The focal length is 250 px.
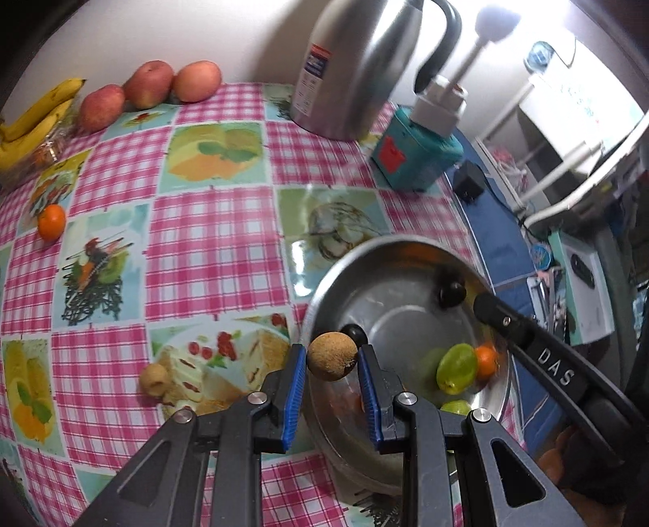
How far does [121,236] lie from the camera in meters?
0.17

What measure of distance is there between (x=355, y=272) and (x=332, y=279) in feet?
0.10

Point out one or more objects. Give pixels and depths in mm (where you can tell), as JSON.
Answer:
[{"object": "checked tabletop", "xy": [211, 243], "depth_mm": 195}, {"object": "steel bowl", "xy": [325, 292], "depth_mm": 177}, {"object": "lone orange", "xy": [52, 221]}, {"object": "small brown fruit", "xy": [333, 356], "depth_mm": 119}]

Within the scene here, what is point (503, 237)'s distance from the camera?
34.2cm

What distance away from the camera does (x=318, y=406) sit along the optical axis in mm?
160

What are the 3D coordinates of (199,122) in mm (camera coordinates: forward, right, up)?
(236, -164, 208)

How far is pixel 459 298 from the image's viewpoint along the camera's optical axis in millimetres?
235

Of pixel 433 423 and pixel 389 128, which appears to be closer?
pixel 433 423

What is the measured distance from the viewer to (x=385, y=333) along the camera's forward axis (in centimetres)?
21.8

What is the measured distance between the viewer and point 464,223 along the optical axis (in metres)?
0.31

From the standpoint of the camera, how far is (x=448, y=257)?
0.23 meters

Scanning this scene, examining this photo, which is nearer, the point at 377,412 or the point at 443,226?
the point at 377,412

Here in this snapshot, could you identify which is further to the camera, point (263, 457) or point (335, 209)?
point (335, 209)

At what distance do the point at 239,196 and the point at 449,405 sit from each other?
0.28 m

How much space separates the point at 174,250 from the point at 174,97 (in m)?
0.28

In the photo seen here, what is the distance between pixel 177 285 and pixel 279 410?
15.4 cm

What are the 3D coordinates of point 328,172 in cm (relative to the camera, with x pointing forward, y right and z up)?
(26.1, 0.0, 12.8)

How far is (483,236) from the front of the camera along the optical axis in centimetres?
31.8
